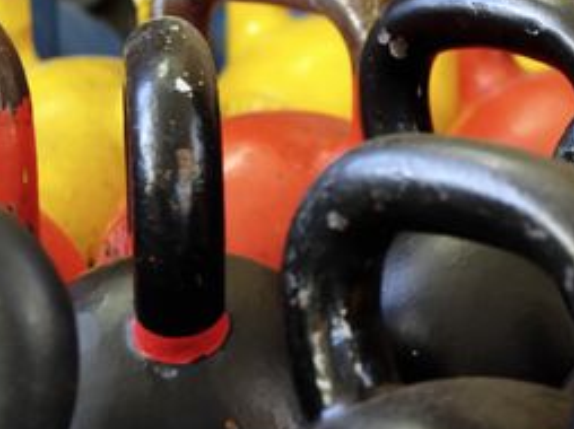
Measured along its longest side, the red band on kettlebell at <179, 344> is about 0.04 m.
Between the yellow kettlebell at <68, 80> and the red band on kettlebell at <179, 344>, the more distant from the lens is the yellow kettlebell.
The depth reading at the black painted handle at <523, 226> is 1.14 m.
